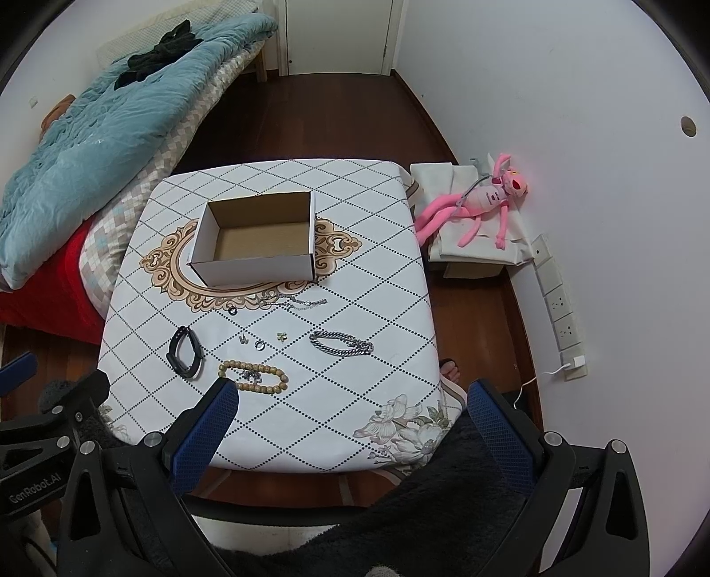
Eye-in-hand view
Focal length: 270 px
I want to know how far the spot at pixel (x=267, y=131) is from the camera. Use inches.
Roughly 49.3 in.
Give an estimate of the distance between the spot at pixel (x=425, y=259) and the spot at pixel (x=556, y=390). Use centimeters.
Roughly 59.2 cm.
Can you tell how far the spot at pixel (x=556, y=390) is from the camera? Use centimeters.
Roughly 62.9 cm.
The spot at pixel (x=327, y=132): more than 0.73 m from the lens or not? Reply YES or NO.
YES.
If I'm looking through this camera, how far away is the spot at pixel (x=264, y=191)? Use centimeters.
Roughly 47.6 cm.
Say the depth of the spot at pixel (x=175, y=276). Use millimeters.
Roughly 392 mm.
